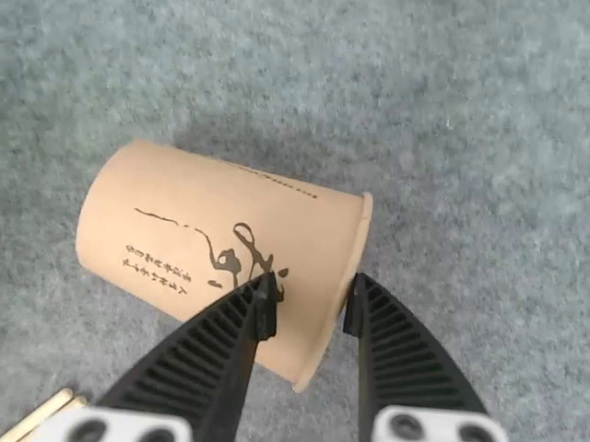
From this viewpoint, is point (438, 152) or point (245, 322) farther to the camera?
point (438, 152)

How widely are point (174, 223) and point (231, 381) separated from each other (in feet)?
0.223

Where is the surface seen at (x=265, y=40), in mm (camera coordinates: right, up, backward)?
(-11, 75, -177)

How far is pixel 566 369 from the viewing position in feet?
0.644

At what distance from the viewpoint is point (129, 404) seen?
0.079m

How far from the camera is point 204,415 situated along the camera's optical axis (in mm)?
78

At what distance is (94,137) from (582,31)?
217 millimetres

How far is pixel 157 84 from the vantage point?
0.175m

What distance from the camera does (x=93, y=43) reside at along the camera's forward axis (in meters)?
0.173

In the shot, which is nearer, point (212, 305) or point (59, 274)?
point (212, 305)

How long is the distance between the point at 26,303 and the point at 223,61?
13.1 centimetres

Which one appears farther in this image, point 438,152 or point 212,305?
point 438,152

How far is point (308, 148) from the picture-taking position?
0.181 meters

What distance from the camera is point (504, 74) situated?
0.184 m

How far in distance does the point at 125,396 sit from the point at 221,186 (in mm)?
82

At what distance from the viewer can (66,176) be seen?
0.574ft

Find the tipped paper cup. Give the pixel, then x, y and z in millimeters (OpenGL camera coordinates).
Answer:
[213,248], at (-26, -10, -141)

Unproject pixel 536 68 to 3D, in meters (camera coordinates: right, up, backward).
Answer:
(0.108, 0.066, -0.185)
